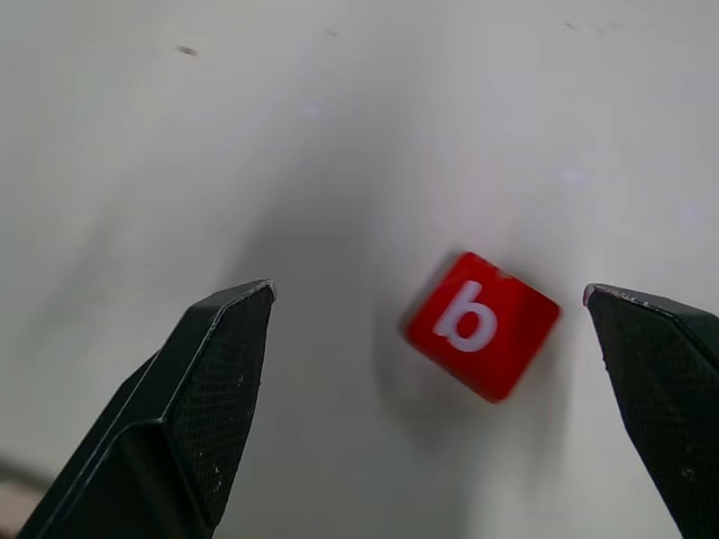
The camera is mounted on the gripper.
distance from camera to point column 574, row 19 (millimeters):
178
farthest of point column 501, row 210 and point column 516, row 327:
point column 501, row 210
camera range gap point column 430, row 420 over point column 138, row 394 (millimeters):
57
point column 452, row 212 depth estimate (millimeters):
143
